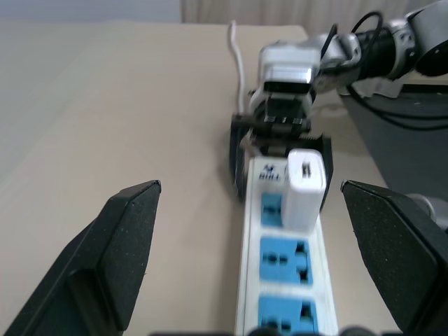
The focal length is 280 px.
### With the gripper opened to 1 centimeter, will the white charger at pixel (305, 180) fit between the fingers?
No

